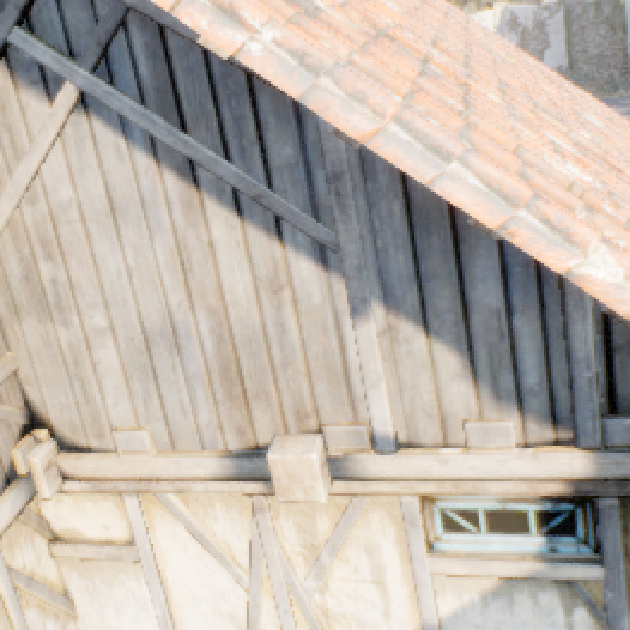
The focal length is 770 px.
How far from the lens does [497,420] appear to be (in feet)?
10.9

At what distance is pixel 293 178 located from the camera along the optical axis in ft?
10.0

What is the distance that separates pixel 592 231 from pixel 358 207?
1015mm

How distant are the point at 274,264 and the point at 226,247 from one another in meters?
0.22

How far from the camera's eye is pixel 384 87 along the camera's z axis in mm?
2311

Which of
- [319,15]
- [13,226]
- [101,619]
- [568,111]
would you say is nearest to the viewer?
[319,15]

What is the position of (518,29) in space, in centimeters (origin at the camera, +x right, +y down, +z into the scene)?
(928, -1352, 3717)

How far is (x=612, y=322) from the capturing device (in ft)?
10.1

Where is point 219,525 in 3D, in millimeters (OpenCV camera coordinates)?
(-511, 1060, 3979)

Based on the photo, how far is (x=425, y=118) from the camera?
232 cm

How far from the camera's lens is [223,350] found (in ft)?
11.3

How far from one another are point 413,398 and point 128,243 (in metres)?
1.39

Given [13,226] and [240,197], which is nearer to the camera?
[240,197]

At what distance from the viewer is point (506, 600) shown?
3.83m

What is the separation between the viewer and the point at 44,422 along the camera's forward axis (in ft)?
12.5

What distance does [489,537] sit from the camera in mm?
3707

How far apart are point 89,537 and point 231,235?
205 centimetres

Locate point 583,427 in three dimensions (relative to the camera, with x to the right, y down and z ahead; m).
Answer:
(1.01, 0.42, 3.26)

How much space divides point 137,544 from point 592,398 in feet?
7.75

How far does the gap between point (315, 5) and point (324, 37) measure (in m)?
0.42

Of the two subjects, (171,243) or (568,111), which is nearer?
(171,243)

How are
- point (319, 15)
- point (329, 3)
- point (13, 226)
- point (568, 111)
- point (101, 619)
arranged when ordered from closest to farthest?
point (319, 15)
point (329, 3)
point (13, 226)
point (101, 619)
point (568, 111)

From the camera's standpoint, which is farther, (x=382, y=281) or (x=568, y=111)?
(x=568, y=111)
